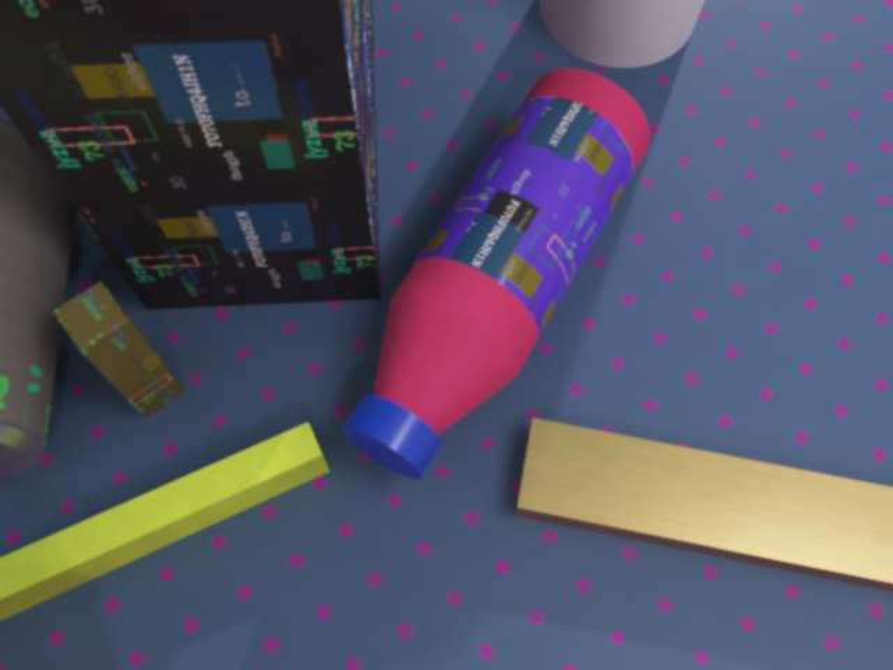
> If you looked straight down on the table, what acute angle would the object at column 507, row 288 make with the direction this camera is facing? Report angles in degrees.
29 degrees.
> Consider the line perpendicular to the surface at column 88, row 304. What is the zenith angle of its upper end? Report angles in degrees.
0 degrees.
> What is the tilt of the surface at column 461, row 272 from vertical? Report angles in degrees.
80 degrees.
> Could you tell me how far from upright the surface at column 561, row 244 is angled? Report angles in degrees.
43 degrees.
